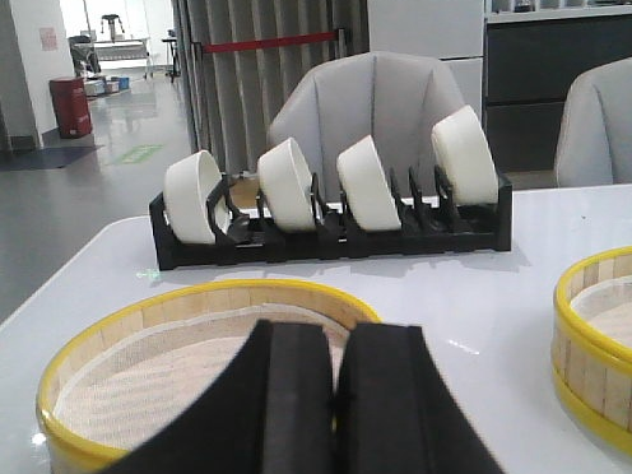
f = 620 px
Input: What's the spatial distance between the point at column 619, row 256 and the point at column 412, row 396 (centimeters)?
Output: About 47.7 centimeters.
Input: Could you estimate how much farther the point at column 365, row 80 is from the camera than the point at column 51, row 330 (centimeters)?
Output: The point at column 365, row 80 is farther by 94.0 centimeters.
Input: Please determine how far apart the point at column 365, row 80 and the point at column 73, row 447 are. Use centimeters.
Output: Just about 133.6 centimeters.
